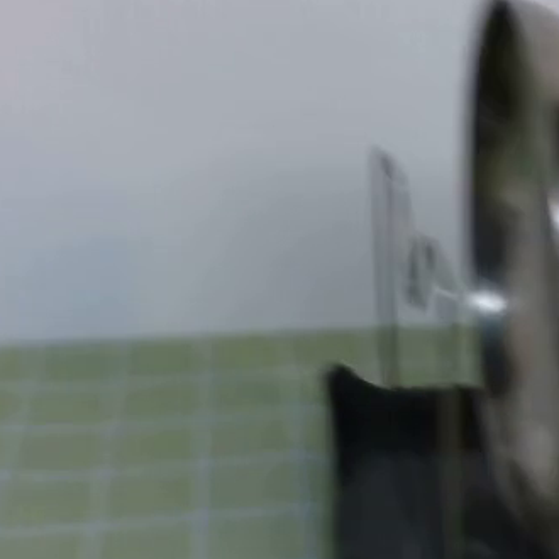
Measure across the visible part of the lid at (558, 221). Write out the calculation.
Real size ≈ 20.4 cm
Opposite edges: (558, 17), (558, 519)
Apparent size = 519 − 17 = 502 px
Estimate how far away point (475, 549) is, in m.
0.492
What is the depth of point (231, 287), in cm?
65.0
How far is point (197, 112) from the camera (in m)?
0.585
